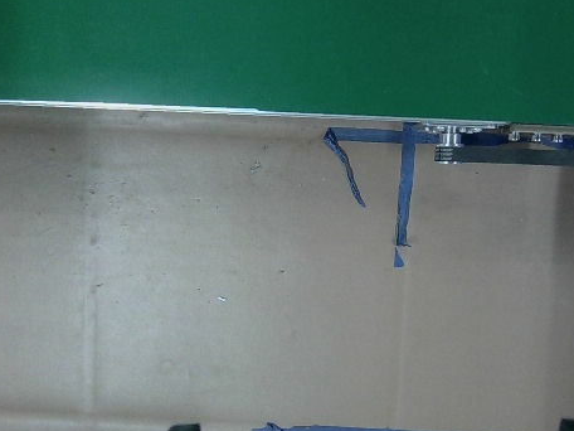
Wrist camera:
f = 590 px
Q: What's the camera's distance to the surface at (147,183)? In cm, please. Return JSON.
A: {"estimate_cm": 47.1}
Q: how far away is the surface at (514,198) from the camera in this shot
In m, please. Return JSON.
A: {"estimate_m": 0.443}
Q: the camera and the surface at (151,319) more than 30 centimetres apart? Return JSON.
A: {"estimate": true}
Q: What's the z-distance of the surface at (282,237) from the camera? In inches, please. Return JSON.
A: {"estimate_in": 18.3}
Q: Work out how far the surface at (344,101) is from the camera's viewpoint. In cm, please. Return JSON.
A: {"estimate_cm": 38.1}
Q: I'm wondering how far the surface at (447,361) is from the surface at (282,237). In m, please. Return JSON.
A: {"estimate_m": 0.164}
